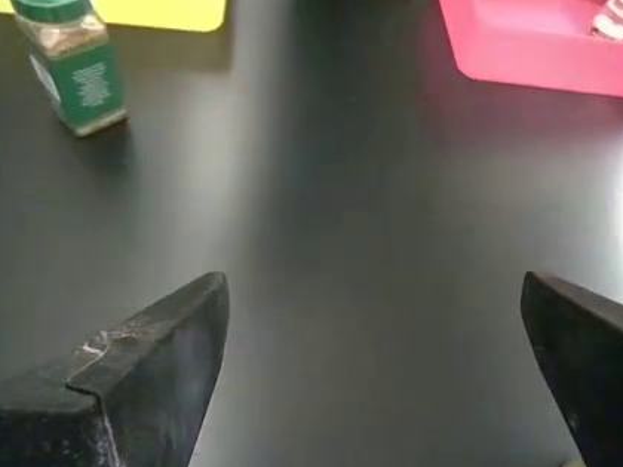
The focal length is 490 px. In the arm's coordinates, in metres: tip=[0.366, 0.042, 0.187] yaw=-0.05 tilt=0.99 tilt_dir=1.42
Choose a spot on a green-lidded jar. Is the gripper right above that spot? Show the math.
Green-lidded jar: at (63, 24)
Spot straight below the gripper: (307, 454)
Offset right in the picture ≈ -0.166 m
Offset up in the picture ≈ 0.213 m
Picture right, in the arm's axes = (cos(yaw), sin(yaw)) = (cos(-0.05), sin(-0.05)) = (0.999, -0.050)
Picture up, in the arm's axes = (-sin(yaw), cos(yaw)) = (0.050, 0.999)
Move = offset right × picture right + offset up × picture up = -0.166 × (0.999, -0.050) + 0.213 × (0.050, 0.999) = (-0.155, 0.221) m
Target = tip + move = (0.366, 0.042) + (-0.155, 0.221) = (0.211, 0.263) m
Distance to move = √((-0.155)² + 0.221²) = 0.270 m
Lined up (within 0.02 m)? 0.270 ≥ 0.02, so no
